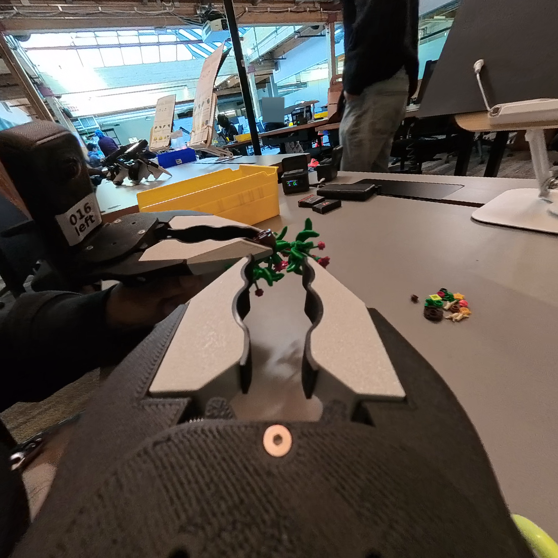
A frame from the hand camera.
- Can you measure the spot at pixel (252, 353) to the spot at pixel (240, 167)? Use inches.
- 22.7 in
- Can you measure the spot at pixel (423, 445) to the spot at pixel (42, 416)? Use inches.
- 59.7 in
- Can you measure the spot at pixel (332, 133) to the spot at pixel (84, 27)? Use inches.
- 215.3 in
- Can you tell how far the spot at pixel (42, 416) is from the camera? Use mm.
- 1004 mm
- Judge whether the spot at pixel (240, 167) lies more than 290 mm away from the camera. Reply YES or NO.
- YES
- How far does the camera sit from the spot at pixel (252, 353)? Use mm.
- 229 mm
